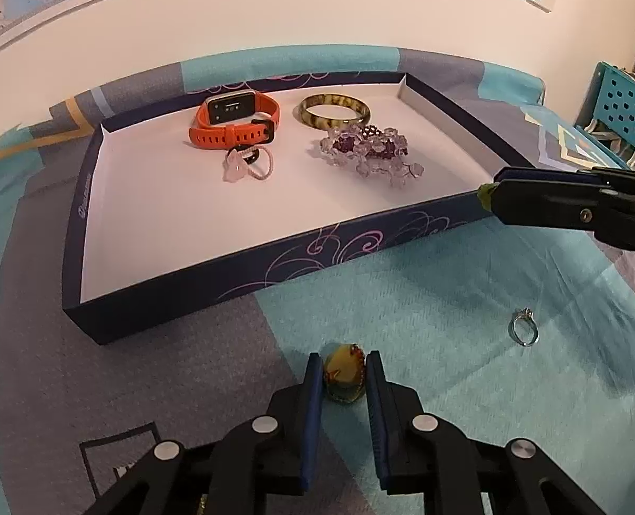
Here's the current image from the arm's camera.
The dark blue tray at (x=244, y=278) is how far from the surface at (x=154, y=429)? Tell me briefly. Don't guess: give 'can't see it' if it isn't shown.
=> approx 7.5 cm
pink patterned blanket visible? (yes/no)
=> No
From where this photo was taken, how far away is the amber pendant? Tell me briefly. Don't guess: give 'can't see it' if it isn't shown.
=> 11.4 cm, roughly.
